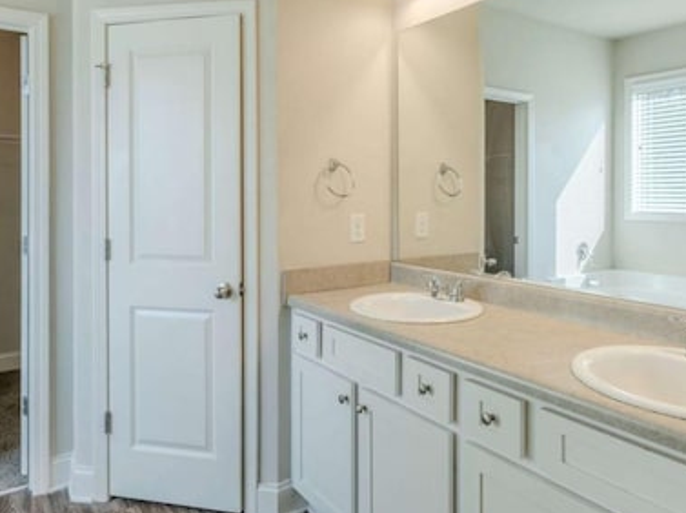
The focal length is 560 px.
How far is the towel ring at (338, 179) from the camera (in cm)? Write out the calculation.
Edge pixels: (320, 171), (353, 193)
True span ~ 17.2 cm
Span in pixels = sqrt((353 - 320)**2 + (193 - 171)**2) = 40 px
Depth = focal length * true span / span in pixels = 560 * 17.2 / 40 = 240.8 cm
